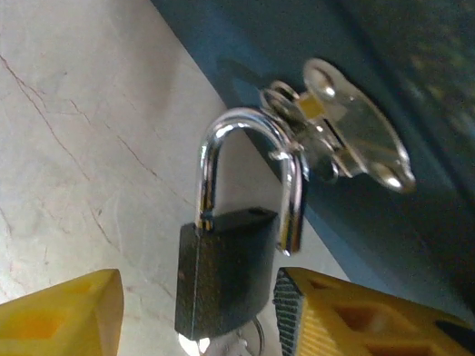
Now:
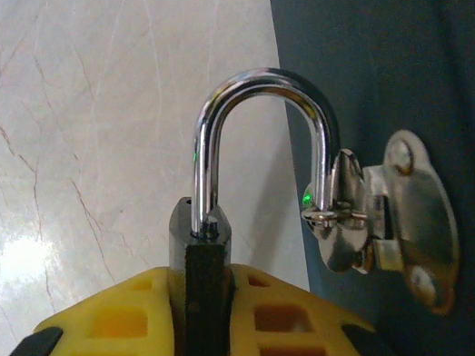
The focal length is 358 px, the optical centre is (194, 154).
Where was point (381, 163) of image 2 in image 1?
on the gripper
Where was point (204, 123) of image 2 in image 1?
moved
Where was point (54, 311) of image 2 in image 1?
[0, 211]
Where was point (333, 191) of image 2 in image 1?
moved
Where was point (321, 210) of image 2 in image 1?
moved
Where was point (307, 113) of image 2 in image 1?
moved
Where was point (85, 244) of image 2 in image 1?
[26, 121]
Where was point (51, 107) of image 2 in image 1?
out of view
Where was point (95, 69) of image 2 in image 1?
out of view
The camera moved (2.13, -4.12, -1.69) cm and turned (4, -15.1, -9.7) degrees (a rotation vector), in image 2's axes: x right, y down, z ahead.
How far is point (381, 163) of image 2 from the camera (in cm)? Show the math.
Same point in image 1: it moves with the camera, so can't triangulate
Depth ≈ 5.9 cm
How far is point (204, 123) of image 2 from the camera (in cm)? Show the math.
Same point in image 1: it moved, so can't triangulate
Depth ≈ 6.3 cm
